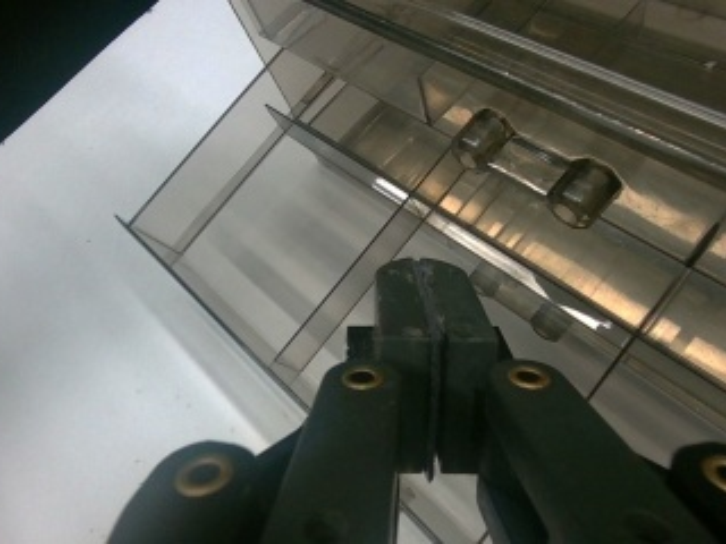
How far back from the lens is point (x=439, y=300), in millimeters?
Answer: 90 millimeters
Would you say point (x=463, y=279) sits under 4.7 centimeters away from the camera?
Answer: No
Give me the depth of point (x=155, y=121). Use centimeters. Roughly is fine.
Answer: 27 centimeters
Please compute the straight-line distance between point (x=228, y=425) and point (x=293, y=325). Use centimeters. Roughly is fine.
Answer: 5 centimeters
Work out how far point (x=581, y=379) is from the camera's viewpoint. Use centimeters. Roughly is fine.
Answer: 16 centimeters
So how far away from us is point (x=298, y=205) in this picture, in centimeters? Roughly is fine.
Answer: 23 centimeters
